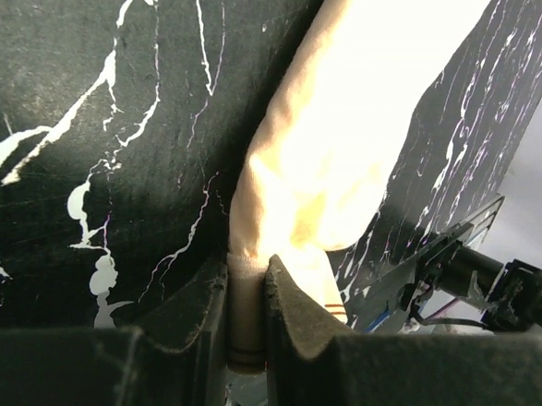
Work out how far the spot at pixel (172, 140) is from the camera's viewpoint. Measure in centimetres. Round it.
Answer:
11 centimetres.
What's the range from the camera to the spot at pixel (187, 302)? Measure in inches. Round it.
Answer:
4 inches.
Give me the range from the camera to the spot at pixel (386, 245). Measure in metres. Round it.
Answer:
0.31 metres.
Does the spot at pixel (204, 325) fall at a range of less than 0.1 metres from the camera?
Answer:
Yes.
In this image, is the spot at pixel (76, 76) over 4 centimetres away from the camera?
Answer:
Yes.
